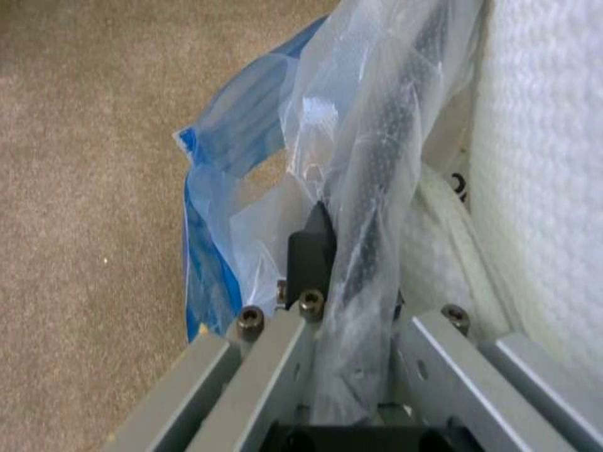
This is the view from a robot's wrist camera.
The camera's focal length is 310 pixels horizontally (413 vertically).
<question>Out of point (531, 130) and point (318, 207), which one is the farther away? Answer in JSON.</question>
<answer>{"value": "point (318, 207)"}</answer>
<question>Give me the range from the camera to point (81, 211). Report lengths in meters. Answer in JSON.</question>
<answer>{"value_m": 0.429}</answer>
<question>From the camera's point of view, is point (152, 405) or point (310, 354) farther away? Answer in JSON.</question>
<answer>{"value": "point (310, 354)"}</answer>
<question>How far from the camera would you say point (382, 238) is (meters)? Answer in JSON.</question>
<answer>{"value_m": 0.101}</answer>
